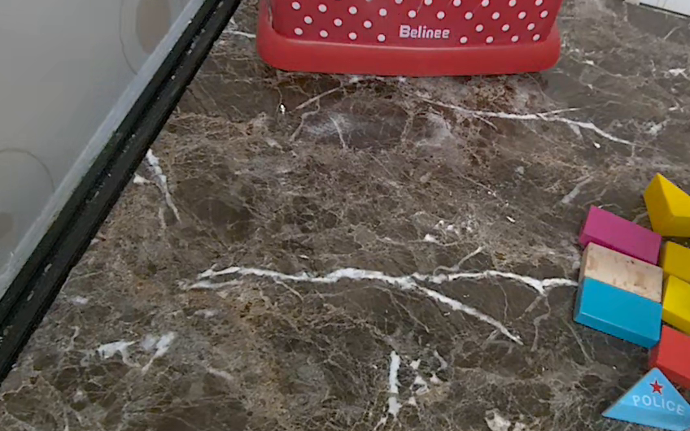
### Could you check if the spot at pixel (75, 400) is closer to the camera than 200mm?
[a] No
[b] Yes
[a] No

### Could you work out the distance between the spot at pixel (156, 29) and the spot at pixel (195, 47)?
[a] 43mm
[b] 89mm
[a] 43mm

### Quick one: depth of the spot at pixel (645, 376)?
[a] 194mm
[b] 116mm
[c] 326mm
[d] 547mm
[c] 326mm

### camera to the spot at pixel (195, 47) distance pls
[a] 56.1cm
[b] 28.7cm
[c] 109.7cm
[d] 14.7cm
[a] 56.1cm

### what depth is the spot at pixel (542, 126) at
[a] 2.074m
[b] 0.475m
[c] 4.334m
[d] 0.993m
[b] 0.475m

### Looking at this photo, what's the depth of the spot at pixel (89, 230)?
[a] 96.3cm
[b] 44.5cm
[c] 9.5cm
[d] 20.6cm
[b] 44.5cm

